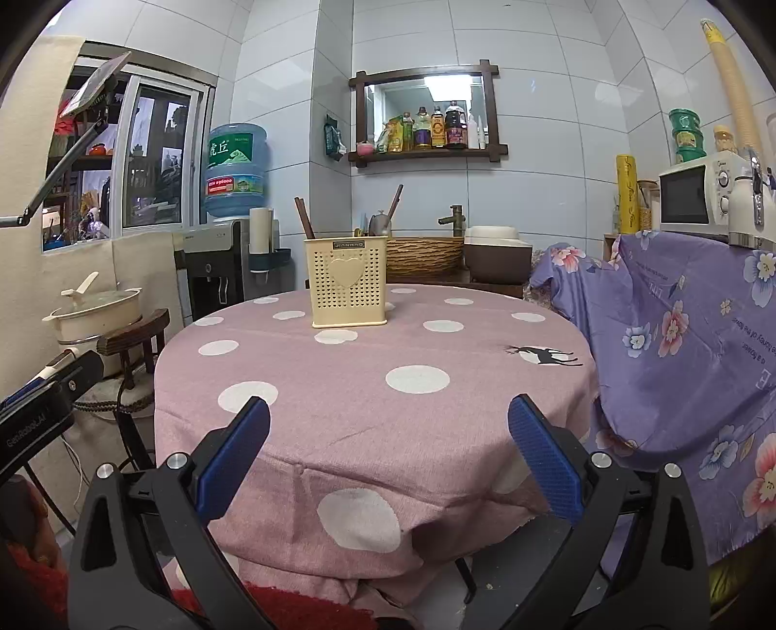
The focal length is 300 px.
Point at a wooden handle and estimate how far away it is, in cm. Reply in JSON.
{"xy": [303, 211], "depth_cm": 52.0}
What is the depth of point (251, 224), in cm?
95.5
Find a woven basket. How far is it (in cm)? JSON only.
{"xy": [427, 257], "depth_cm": 101.7}
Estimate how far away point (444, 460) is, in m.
0.199
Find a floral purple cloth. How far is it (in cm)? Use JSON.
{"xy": [639, 309], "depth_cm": 74.7}
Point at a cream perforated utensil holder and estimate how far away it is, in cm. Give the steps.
Location: (346, 270)
Edges: (310, 284), (385, 280)
Size in pixels = √((385 − 310)² + (284 − 280)²) = 75 px
True size ≈ 12.9 cm
Distance = focal length × true size / size in pixels = 300 × 12.9 / 75 = 51.6 cm
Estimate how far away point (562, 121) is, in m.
1.039
